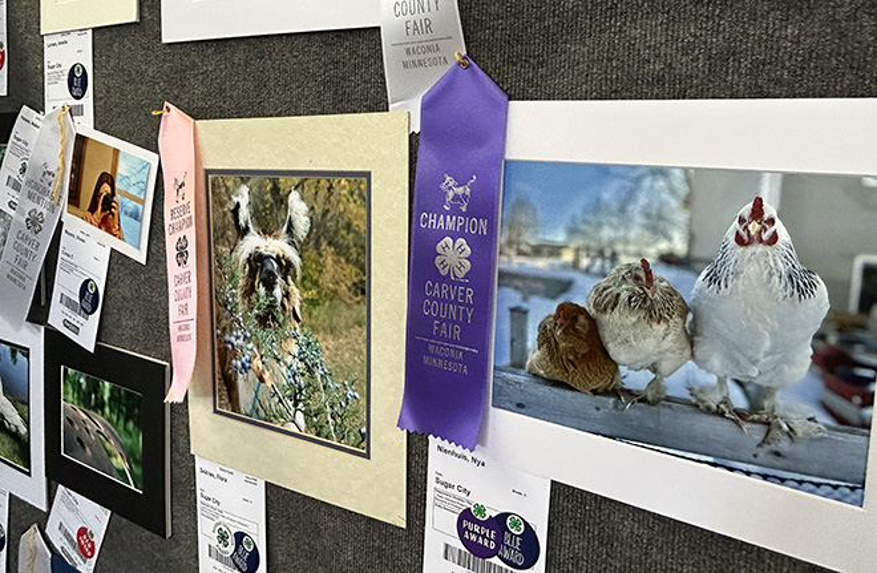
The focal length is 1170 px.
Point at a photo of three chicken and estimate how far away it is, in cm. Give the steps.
Pixel: (662, 290)
Edges: (502, 218), (864, 452)
Size in the image = sqrt((864 - 502)^2 + (452 - 218)^2) = 431 px
Actual size: about 20.0 cm
Distance from the camera = focal length * actual size / size in the image = 1170 * 20.0 / 431 = 54.3 cm
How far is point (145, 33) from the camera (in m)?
0.720
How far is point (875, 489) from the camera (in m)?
0.510
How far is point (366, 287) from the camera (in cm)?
63.8
